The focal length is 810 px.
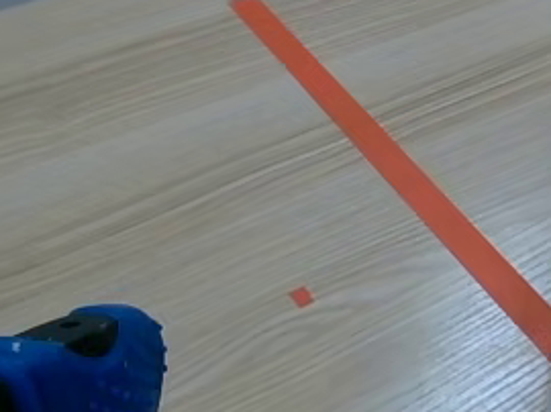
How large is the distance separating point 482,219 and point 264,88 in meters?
0.156

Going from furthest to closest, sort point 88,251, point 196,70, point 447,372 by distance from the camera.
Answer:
1. point 196,70
2. point 88,251
3. point 447,372

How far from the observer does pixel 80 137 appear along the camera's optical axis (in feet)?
1.505

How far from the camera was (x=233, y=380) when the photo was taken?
34.2 centimetres

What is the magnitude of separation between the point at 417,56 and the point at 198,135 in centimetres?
14.2

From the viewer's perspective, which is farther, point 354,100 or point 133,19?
point 133,19

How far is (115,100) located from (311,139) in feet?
0.375

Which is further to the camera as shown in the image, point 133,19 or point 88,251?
point 133,19

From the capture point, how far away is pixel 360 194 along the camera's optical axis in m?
0.413

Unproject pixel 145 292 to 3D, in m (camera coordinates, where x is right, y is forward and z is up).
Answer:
(-0.058, 0.380, -0.040)

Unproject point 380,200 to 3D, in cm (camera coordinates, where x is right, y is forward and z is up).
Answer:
(5.3, 40.8, 0.3)

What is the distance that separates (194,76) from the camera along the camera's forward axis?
1.612ft

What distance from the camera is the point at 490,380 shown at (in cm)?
32.7

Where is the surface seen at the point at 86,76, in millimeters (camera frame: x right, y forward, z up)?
(-105, 496, 72)

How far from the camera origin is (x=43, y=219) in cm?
41.8

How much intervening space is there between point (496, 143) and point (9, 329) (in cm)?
25.8

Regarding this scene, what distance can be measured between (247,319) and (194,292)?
0.030 meters

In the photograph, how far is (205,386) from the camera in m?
0.341

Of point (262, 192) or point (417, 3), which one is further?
point (417, 3)

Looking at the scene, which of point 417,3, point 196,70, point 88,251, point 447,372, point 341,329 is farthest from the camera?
point 417,3

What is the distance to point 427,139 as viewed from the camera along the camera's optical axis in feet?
1.438

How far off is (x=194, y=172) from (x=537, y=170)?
179 millimetres

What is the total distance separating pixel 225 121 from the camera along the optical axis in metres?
0.461
